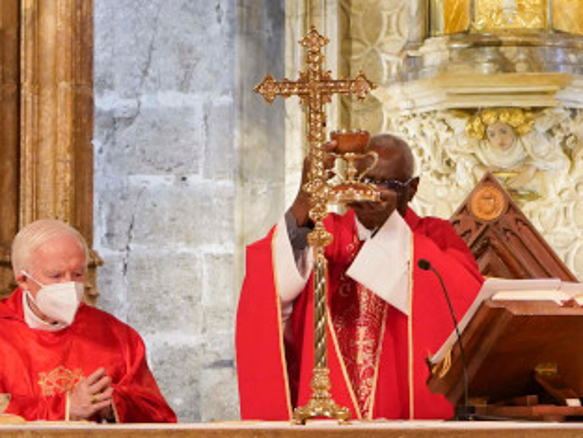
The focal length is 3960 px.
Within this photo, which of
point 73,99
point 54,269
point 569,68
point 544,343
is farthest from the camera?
point 569,68

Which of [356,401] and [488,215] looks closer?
[356,401]

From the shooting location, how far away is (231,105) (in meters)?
20.3

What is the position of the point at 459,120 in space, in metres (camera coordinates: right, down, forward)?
(0.84, -0.50, 19.87)

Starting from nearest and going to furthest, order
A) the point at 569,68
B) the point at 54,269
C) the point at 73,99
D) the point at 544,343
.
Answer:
the point at 544,343, the point at 54,269, the point at 73,99, the point at 569,68

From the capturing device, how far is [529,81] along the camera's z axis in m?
19.2

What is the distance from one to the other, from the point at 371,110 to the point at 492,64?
144 centimetres

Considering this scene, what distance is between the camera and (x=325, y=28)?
20374 millimetres

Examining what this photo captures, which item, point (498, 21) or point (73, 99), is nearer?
point (73, 99)

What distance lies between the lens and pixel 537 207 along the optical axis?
20.2 m

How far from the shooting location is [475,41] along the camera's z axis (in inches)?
760

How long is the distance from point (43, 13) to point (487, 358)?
24.1 feet

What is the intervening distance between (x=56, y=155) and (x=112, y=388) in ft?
17.0

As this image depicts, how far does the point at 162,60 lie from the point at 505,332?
458 inches

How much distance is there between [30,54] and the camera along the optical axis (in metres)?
16.3

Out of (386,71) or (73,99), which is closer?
(73,99)

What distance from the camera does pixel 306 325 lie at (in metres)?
11.6

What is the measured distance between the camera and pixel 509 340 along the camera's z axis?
29.7 feet

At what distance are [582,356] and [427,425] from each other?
1420 millimetres

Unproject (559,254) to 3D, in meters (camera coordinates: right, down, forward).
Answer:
(1.36, 0.18, 20.13)

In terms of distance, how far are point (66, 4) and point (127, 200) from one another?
409cm

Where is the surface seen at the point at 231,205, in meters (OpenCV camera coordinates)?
(-0.30, -0.07, 20.25)

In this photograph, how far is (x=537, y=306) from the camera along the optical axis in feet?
29.1
